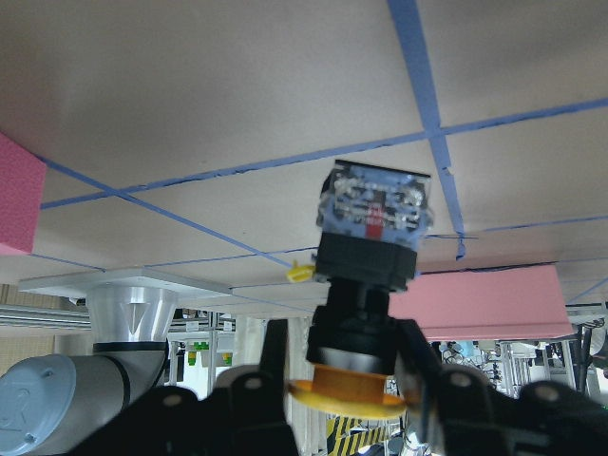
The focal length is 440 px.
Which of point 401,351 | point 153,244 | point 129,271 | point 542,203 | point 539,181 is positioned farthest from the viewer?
point 129,271

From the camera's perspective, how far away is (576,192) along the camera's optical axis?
1.186 feet

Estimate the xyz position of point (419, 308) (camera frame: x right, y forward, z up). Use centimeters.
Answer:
(17.0, 70.1, -12.9)

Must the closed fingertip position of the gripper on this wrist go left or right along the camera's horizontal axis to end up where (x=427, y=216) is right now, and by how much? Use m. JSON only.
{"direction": "right", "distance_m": 0.024}

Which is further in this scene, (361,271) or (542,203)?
(542,203)

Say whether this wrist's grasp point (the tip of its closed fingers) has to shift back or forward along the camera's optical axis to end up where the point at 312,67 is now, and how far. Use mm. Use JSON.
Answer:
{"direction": "forward", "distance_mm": 40}

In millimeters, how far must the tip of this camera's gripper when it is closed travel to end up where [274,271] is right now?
506

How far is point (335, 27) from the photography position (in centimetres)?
17.4

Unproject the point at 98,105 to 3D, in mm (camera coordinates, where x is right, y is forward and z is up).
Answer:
(-108, 225, 61)

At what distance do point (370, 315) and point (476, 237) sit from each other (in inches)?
15.76

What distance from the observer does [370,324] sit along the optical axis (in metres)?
0.130

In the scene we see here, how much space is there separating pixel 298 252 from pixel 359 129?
303mm

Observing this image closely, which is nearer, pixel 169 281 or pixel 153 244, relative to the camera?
pixel 153 244

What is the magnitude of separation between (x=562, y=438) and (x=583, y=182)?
0.305 metres

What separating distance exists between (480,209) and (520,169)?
0.296 feet

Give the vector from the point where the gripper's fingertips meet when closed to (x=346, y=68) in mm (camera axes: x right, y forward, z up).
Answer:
(4, 41, 110)

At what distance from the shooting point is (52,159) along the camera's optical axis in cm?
28.2

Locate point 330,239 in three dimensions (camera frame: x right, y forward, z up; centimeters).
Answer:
(0.6, 13.5, -0.4)

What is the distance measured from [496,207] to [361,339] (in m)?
0.310

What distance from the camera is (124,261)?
0.578 meters

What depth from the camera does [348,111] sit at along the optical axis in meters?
0.235

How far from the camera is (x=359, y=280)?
0.133 metres

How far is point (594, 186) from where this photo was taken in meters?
0.350

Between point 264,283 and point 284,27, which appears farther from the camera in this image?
point 264,283

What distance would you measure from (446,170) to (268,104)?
0.482 ft

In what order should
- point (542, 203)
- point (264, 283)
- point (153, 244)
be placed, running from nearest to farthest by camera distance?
1. point (542, 203)
2. point (153, 244)
3. point (264, 283)

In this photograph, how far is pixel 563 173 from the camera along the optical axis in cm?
32.2
